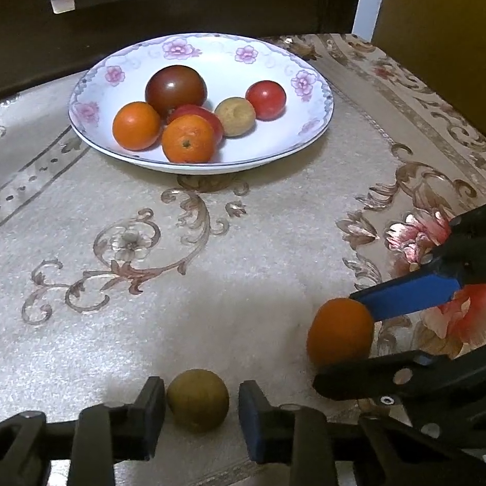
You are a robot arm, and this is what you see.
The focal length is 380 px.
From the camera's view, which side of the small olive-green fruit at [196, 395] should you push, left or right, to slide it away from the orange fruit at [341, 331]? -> right
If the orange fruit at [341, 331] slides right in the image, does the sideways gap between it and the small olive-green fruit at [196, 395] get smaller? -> no
